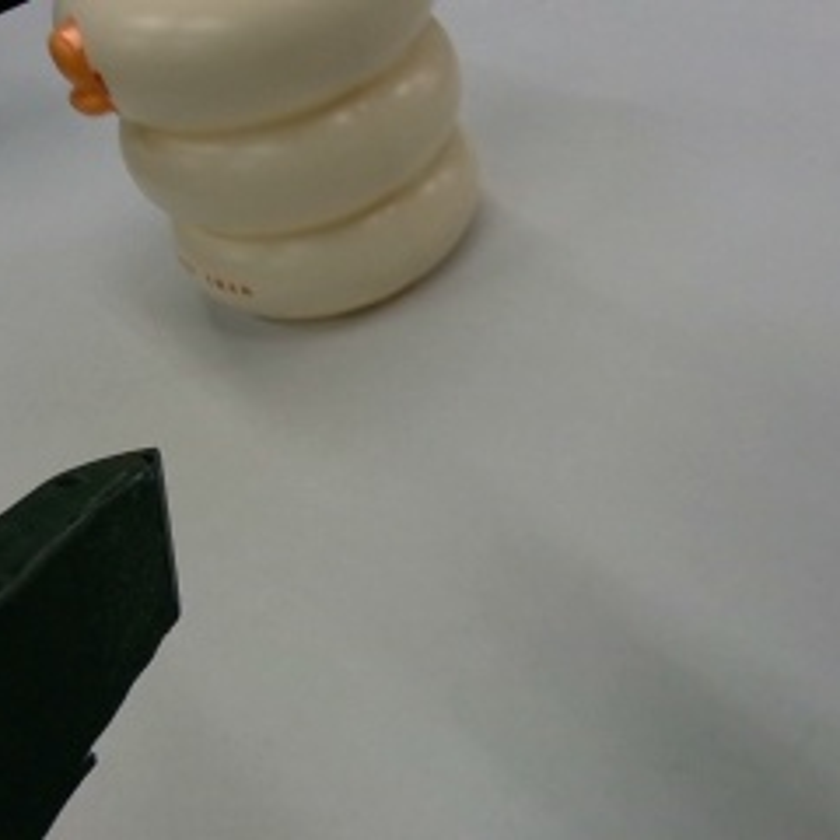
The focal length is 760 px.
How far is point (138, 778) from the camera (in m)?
0.156
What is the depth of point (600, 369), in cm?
20.7
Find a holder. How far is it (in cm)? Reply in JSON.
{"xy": [302, 166], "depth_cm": 19.5}
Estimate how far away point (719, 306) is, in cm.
21.5
